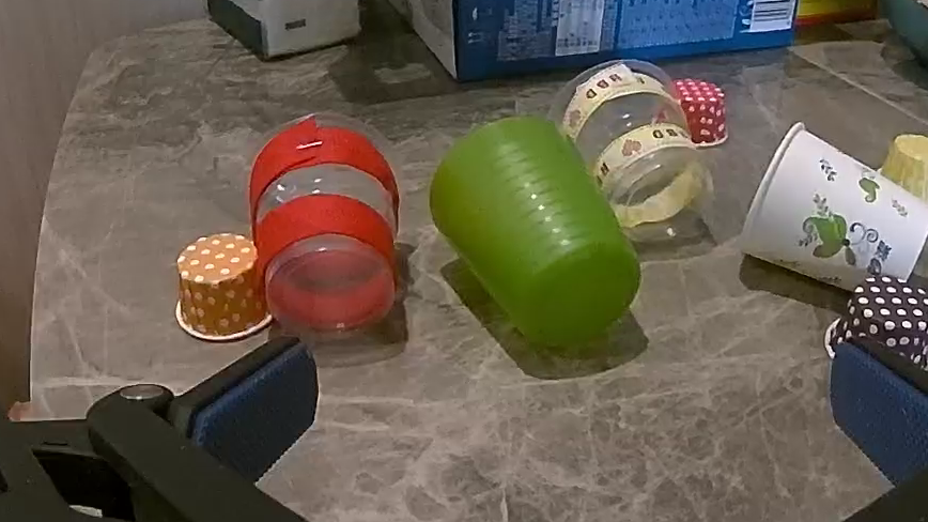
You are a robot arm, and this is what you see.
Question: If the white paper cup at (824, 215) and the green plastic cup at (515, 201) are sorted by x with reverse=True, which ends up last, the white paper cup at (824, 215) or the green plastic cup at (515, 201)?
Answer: the green plastic cup

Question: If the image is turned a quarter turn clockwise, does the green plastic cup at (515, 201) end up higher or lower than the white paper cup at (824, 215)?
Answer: higher

